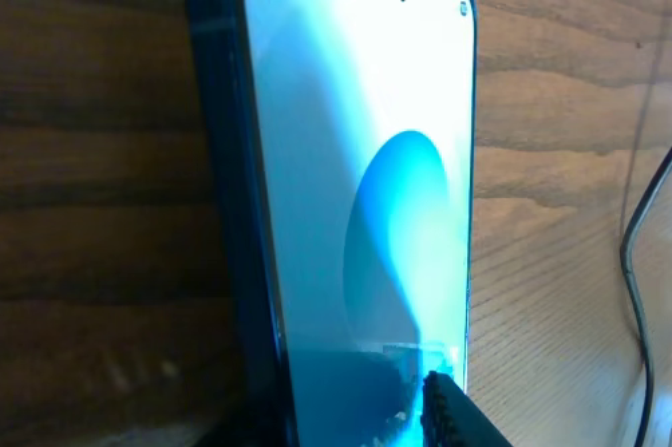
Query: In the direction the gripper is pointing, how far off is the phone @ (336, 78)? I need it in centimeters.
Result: 0.5 cm.
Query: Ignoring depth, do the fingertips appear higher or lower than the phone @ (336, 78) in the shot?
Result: Lower.
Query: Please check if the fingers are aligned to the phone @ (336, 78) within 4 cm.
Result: No.
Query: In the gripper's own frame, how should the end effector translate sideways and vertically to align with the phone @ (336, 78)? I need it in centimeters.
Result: Left by 0.3 cm, up by 6.5 cm.
